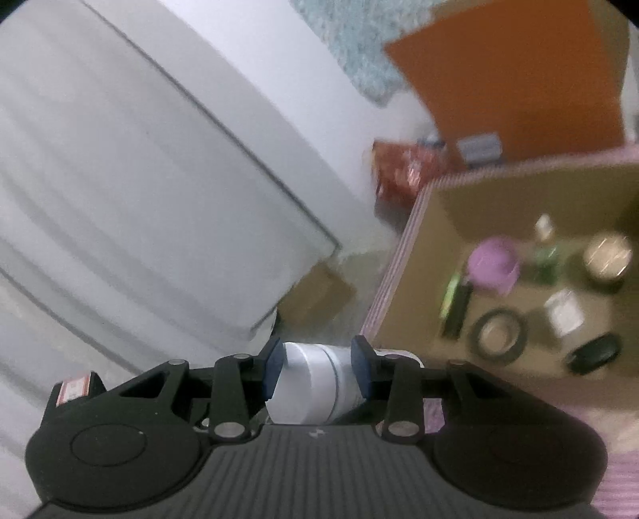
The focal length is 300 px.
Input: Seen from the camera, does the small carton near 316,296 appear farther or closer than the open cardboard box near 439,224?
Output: farther
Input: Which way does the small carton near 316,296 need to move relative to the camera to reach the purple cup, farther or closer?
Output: closer
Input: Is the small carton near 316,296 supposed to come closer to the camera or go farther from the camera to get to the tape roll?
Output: closer
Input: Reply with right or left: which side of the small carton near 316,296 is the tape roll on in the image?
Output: right
